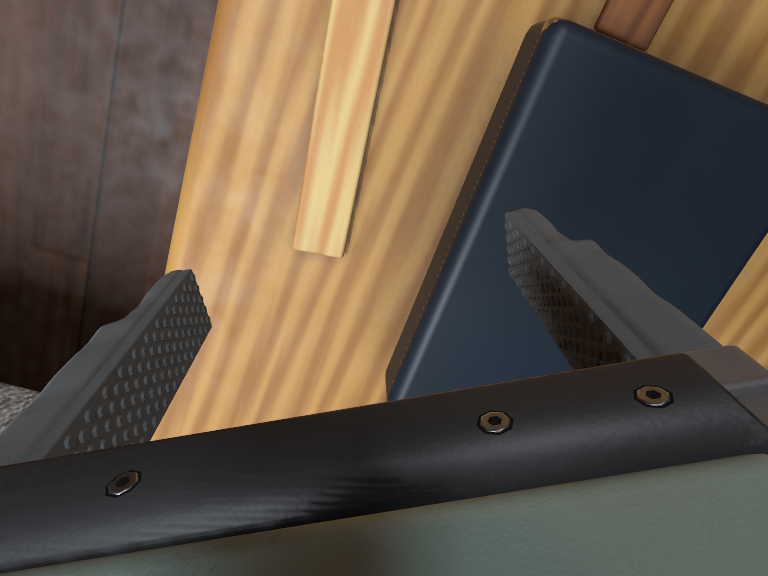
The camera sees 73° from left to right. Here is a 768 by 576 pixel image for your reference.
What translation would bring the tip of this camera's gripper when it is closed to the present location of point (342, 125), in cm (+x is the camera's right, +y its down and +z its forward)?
(-1.6, -10.0, 15.3)

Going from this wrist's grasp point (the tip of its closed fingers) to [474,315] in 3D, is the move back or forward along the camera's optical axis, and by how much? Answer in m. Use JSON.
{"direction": "forward", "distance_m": 0.140}

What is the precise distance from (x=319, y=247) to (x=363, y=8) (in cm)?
15.6

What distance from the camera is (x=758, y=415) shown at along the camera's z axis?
0.250 feet

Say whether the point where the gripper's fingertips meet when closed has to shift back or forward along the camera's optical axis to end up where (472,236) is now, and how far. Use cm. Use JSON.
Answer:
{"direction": "forward", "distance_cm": 11.9}

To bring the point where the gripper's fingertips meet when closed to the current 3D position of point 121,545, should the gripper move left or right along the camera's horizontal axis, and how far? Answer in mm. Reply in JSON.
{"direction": "left", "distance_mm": 19}

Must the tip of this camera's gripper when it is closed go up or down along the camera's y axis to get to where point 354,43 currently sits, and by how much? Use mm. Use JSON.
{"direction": "up", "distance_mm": 145}

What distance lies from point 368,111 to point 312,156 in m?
0.05

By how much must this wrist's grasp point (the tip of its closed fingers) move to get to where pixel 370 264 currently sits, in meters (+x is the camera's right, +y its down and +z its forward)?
(0.001, -0.012, 0.203)

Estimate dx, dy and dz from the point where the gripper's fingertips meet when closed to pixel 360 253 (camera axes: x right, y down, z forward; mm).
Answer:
(-6, -20, 199)

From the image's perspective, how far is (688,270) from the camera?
318mm

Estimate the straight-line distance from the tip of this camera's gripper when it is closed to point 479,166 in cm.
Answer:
15.4

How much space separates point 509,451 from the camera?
63 millimetres

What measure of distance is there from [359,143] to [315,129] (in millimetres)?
30

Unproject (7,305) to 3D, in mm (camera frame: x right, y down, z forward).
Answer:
(-899, 42, 1237)

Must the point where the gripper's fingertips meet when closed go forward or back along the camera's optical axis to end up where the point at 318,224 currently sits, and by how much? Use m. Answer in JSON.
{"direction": "forward", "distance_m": 0.181}

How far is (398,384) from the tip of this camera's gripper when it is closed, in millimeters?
180

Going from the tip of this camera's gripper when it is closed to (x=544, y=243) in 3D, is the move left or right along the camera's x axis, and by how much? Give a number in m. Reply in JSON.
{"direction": "right", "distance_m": 0.057}

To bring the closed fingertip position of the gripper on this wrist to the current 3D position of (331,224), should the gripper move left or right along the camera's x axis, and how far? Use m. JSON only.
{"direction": "left", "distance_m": 0.026}

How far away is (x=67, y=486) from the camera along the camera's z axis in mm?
71
